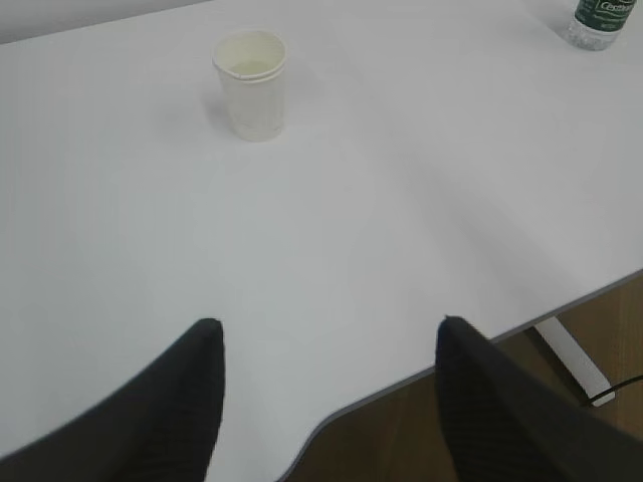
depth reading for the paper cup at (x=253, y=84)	440mm
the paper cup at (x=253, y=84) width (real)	58mm
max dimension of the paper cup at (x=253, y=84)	103mm
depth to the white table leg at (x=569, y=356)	1130mm
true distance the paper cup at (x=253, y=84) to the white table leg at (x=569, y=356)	1021mm
